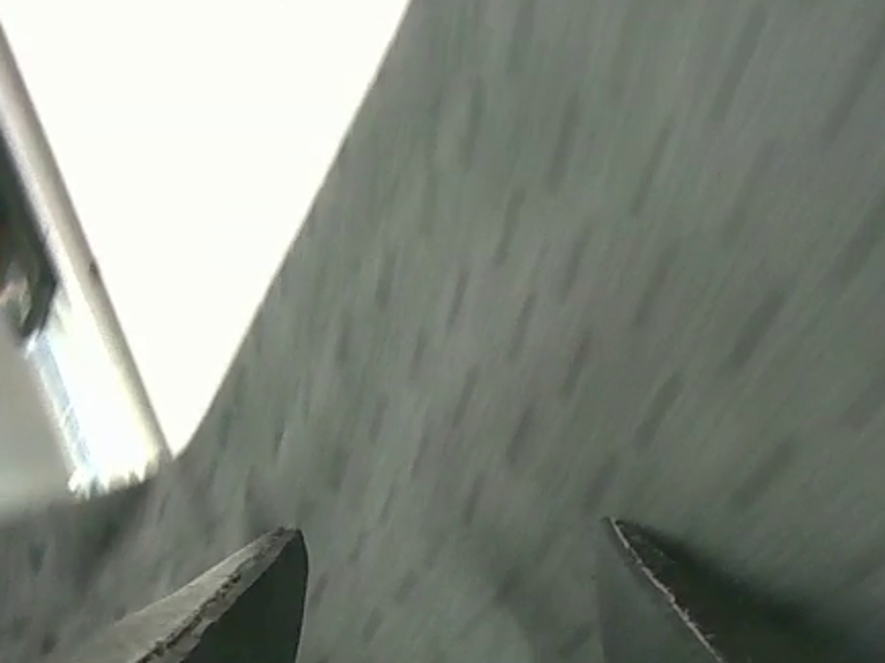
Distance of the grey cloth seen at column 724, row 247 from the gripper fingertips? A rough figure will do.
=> 7 centimeters.
